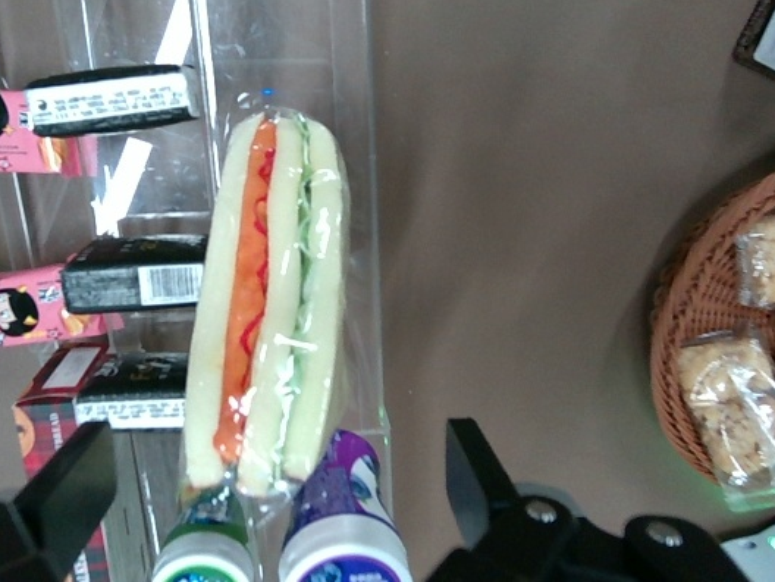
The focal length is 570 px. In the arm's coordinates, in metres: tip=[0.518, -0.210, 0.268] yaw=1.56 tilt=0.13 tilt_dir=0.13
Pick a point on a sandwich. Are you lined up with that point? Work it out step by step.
Sandwich: at (266, 384)
Spot straight below the gripper: (290, 353)
Offset right in the image ≈ -0.009 m
Offset up in the image ≈ -0.008 m
Image right, in the arm's axes = (cos(yaw), sin(yaw)) = (cos(1.56), sin(1.56)) = (0.011, 1.000)
Image up, in the arm's axes = (-sin(yaw), cos(yaw)) = (-1.000, 0.011)
Move = offset right × image right + offset up × image up = -0.009 × (0.011, 1.000) + (-0.008) × (-1.000, 0.011) = (0.008, -0.009) m
New position = tip + move = (0.518, -0.210) + (0.008, -0.009) = (0.526, -0.219) m
Length of the move = √(0.008² + (-0.009)²) = 0.012 m
Lined up (within 0.02 m)? 0.012 < 0.02, so yes
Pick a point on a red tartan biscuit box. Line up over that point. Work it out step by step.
Red tartan biscuit box: at (44, 416)
Spot straight below the gripper: (290, 353)
Offset right in the image ≈ -0.154 m
Offset up in the image ≈ -0.097 m
Image right, in the arm's axes = (cos(yaw), sin(yaw)) = (cos(1.56), sin(1.56)) = (0.011, 1.000)
Image up, in the arm's axes = (-sin(yaw), cos(yaw)) = (-1.000, 0.011)
Move = offset right × image right + offset up × image up = -0.154 × (0.011, 1.000) + (-0.097) × (-1.000, 0.011) = (0.095, -0.155) m
New position = tip + move = (0.518, -0.210) + (0.095, -0.155) = (0.613, -0.365) m
Length of the move = √(0.095² + (-0.155)²) = 0.182 m
Lined up already (within 0.02 m)? 0.182 ≥ 0.02, so no
